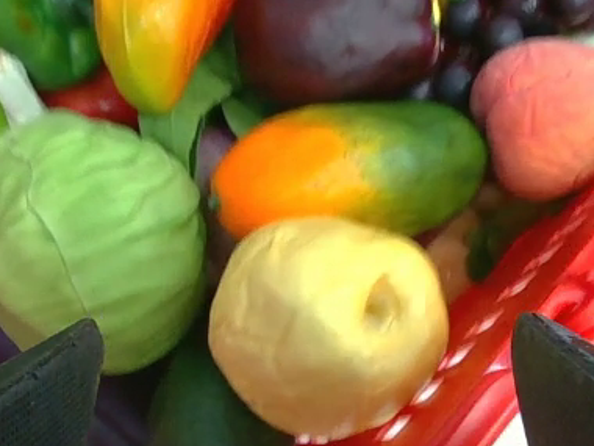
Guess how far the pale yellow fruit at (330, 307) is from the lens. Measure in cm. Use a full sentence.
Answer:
The pale yellow fruit at (330, 307) lies at roughly 18.6 cm from the camera.
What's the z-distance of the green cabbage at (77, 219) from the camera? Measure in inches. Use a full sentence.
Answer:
The camera is separated from the green cabbage at (77, 219) by 8.5 in.
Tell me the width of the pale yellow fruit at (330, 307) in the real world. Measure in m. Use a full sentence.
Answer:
In reality, the pale yellow fruit at (330, 307) is 0.071 m wide.
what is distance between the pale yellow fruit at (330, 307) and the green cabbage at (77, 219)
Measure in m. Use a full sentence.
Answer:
The distance from the pale yellow fruit at (330, 307) to the green cabbage at (77, 219) is 0.090 m.
